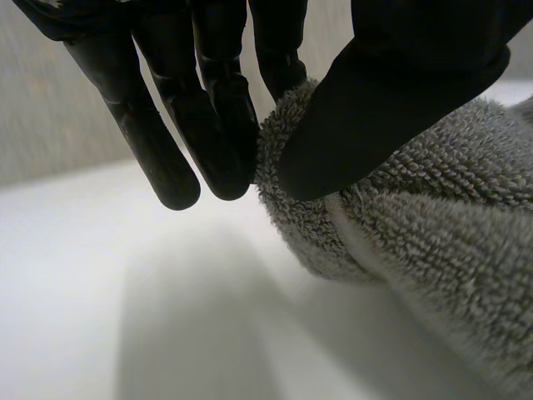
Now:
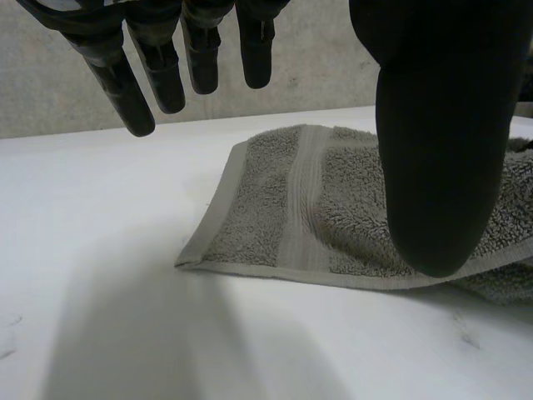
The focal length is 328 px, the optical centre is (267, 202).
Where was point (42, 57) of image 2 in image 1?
[48, 92]
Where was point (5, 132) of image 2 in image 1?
[20, 179]
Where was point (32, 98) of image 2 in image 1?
[43, 138]
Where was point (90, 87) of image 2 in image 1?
[104, 118]
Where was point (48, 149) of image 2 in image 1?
[61, 197]
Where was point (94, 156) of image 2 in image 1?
[109, 203]
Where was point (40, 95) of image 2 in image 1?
[51, 133]
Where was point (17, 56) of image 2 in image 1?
[22, 94]
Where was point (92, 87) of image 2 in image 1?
[105, 117]
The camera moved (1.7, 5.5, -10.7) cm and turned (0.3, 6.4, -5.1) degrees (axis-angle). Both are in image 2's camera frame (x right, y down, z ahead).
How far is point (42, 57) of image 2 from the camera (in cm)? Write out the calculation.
In image 1: (48, 92)
Lens distortion: small
With the camera's turn undone = (48, 92) rotated by (-0.3, -6.4, 5.1) degrees = (3, 62)
Parallax in x = 3 − 42 = -39 px
Pixels from centre = 3 − 267 = -264 px
Depth = (focal length × move right − pixels from centre × move ahead) ÷ parallax = (328 × 1.7 − (-264) × (-10.7)) ÷ (-39) = (557.6 − 2824.8) ÷ (-39) = -2267.2 ÷ (-39) = 58.1 cm
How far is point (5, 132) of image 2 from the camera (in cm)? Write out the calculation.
In image 1: (20, 179)
Lens distortion: small
With the camera's turn undone = (20, 179) rotated by (-0.3, -6.4, 5.1) degrees = (-39, 153)
Parallax in x = -39 − 5 = -44 px
Pixels from centre = -39 − 267 = -306 px
Depth = (focal length × move right − pixels from centre × move ahead) ÷ parallax = (328 × 1.7 − (-306) × (-10.7)) ÷ (-44) = (557.6 − 3274.2) ÷ (-44) = -2716.6 ÷ (-44) = 61.7 cm
